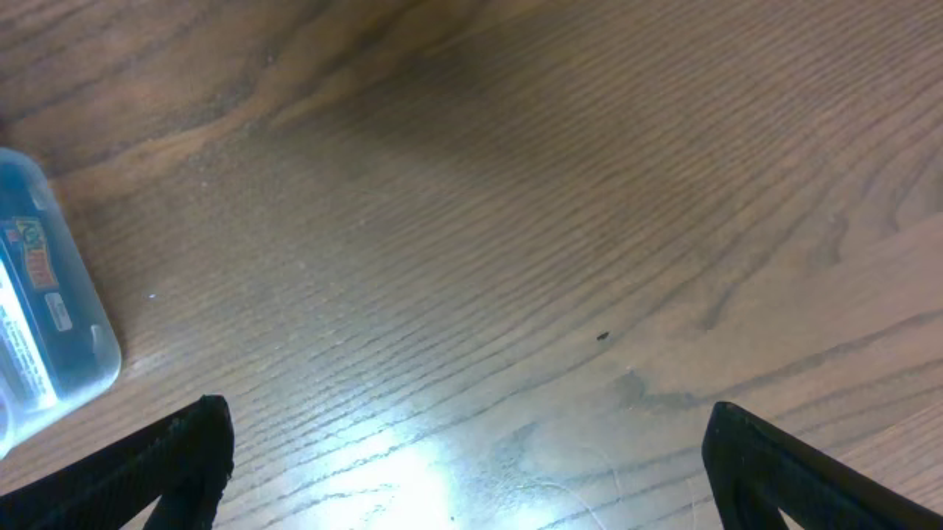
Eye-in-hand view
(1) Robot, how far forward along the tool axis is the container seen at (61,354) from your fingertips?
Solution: around 8.1 cm
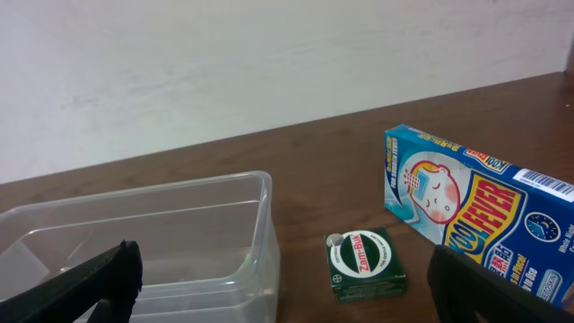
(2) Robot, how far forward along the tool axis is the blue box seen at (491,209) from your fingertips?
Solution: around 11.8 cm
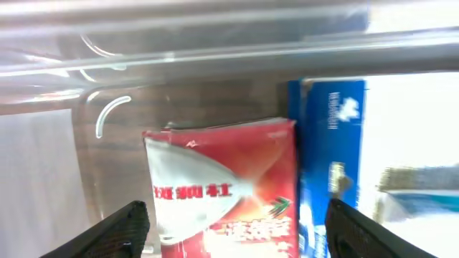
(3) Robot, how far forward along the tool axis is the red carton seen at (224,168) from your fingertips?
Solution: around 1.3 cm
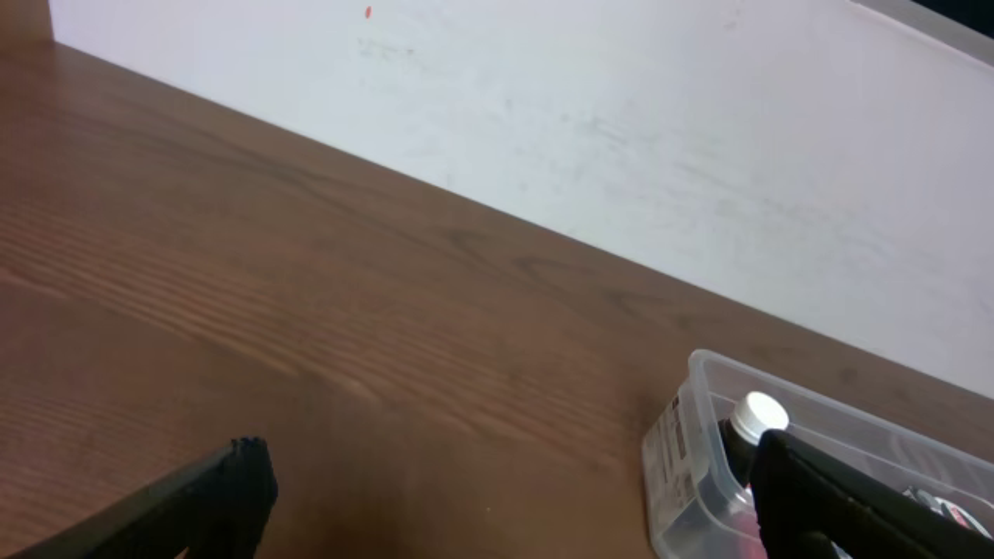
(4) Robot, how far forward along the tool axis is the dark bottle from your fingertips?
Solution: around 17.5 cm
